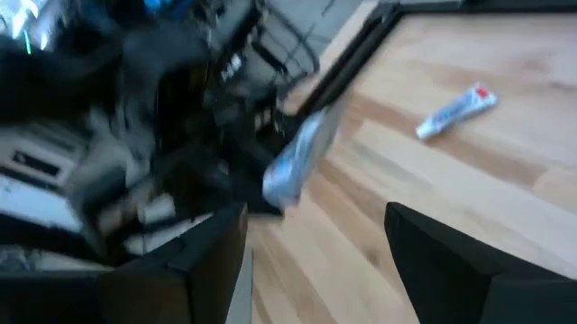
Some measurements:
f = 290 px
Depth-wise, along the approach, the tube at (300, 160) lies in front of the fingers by 2.1 in.
